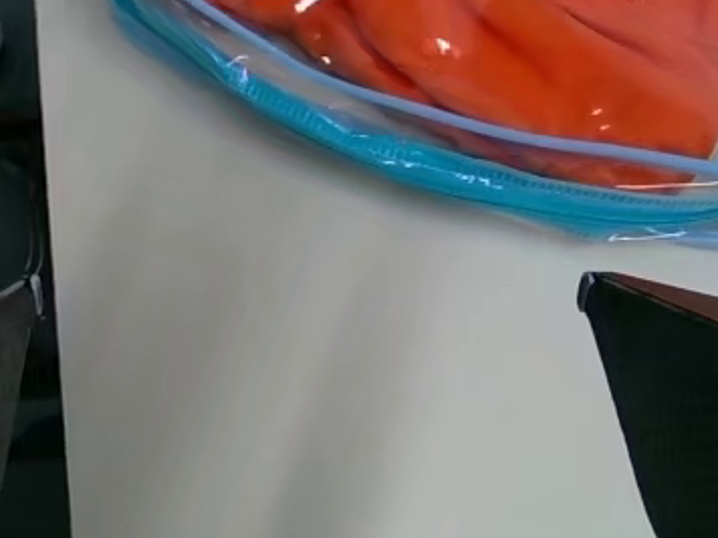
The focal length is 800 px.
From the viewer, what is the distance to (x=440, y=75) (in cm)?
24.7

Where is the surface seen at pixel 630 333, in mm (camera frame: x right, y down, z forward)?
(31, 7, 98)

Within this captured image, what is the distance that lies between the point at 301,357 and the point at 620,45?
14.0 cm

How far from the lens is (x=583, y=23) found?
0.261 m

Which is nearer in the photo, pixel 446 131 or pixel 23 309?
pixel 23 309

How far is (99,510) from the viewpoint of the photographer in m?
0.214

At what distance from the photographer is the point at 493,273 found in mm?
255

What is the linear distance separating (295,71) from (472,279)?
3.33 inches

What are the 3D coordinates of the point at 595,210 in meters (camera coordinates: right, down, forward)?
(0.069, -0.017, 0.245)

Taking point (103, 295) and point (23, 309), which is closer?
point (23, 309)

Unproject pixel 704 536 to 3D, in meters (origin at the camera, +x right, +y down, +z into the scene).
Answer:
(0.033, 0.026, 0.082)

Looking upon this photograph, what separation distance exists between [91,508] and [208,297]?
0.070m

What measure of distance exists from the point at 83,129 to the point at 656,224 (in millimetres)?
187

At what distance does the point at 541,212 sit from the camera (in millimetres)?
243

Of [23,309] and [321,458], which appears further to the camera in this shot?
[321,458]

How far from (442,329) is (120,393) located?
9.8 cm

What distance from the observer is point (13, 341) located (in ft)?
0.297

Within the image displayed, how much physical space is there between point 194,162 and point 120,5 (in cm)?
6.1

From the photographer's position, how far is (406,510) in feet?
0.732

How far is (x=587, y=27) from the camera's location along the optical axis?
0.259 meters

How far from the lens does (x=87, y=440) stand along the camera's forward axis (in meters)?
0.221
